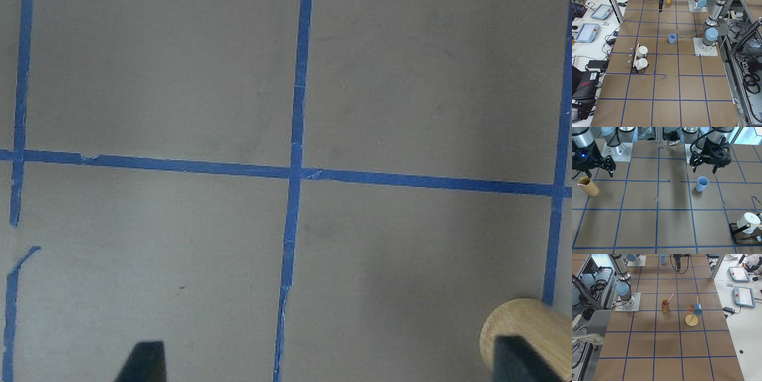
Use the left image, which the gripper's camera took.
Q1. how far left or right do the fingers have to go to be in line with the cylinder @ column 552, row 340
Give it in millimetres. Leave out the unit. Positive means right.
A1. 186

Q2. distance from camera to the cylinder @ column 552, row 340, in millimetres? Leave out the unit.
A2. 400

